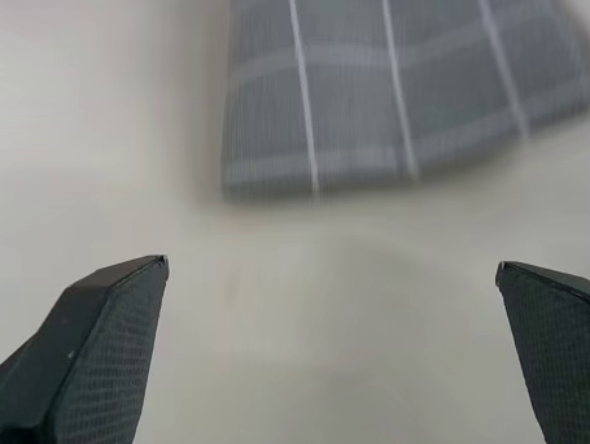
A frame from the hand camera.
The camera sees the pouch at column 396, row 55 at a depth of 196 mm.
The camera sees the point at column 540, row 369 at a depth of 84 mm.
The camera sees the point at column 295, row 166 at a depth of 165 mm.
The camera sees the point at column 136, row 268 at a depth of 87 mm.
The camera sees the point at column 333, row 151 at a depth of 167 mm.
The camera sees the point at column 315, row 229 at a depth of 147 mm.
